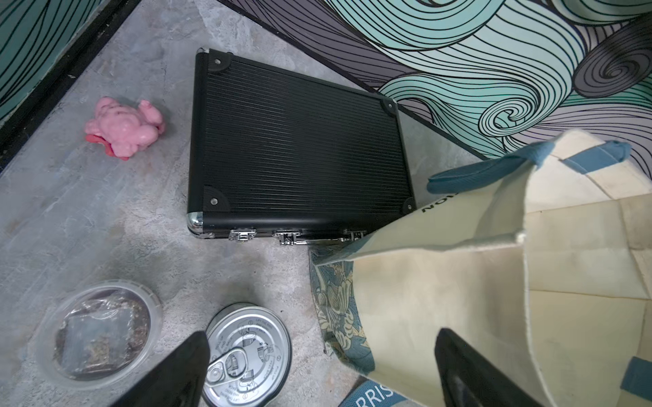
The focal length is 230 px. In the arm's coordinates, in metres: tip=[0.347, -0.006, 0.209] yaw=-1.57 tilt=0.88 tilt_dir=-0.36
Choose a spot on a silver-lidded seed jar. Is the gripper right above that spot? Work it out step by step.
Silver-lidded seed jar: at (253, 349)
Going straight down, the gripper lands at: (267, 314)
Gap right in the image ~ -0.009 m
Gap up in the image ~ -0.025 m
Image right, in the arm's axes = (cos(yaw), sin(yaw)) = (cos(-1.57), sin(-1.57)) = (0.001, -1.000)
Image up, in the arm's axes = (-sin(yaw), cos(yaw)) = (1.000, 0.001)
Move = gap right * image right + gap up * image up = -0.009 * (0.001, -1.000) + (-0.025) * (1.000, 0.001) = (-0.025, 0.009) m
New position = tip + move = (0.347, -0.006) + (-0.025, 0.009) = (0.322, 0.003) m
Distance to move = sqrt((-0.025)**2 + 0.009**2) = 0.027 m
Lined up (within 0.02 m)? 0.027 >= 0.02, so no
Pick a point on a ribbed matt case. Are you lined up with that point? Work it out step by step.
Ribbed matt case: at (299, 151)
Going straight down, the gripper lands at: (267, 314)
Gap right in the image ~ 0.028 m
Gap up in the image ~ 0.167 m
Image right, in the arm's axes = (cos(yaw), sin(yaw)) = (cos(-1.57), sin(-1.57)) = (0.001, -1.000)
Image up, in the arm's axes = (-sin(yaw), cos(yaw)) = (1.000, 0.001)
Move = gap right * image right + gap up * image up = 0.028 * (0.001, -1.000) + 0.167 * (1.000, 0.001) = (0.167, -0.028) m
New position = tip + move = (0.347, -0.006) + (0.167, -0.028) = (0.514, -0.034) m
Distance to move = sqrt(0.167**2 + (-0.028)**2) = 0.169 m
Lined up (within 0.02 m)? 0.169 >= 0.02, so no
